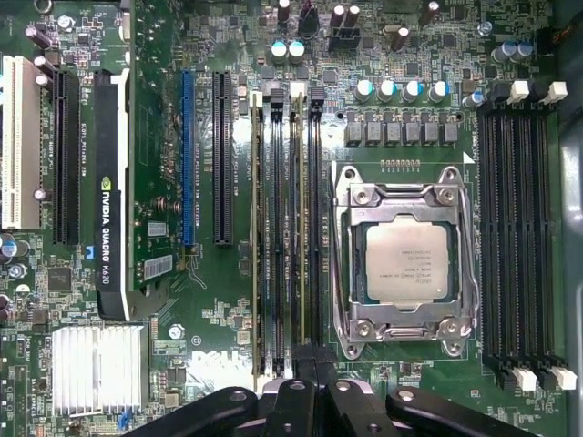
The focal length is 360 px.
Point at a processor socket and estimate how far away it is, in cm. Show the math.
Position in the image: (404, 264)
Edges: (331, 260), (472, 260)
Size in the image = 472 - 331 = 141 px
Actual size ~ 7.7 cm
Distance from the camera = focal length * actual size / size in the image = 360 * 7.7 / 141 = 19.7 cm
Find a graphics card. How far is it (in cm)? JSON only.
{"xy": [109, 182], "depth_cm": 12.2}
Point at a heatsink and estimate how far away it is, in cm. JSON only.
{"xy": [98, 369], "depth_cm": 17.8}
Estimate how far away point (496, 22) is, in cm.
20.1
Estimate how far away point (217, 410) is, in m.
0.10
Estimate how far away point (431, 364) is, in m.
0.19
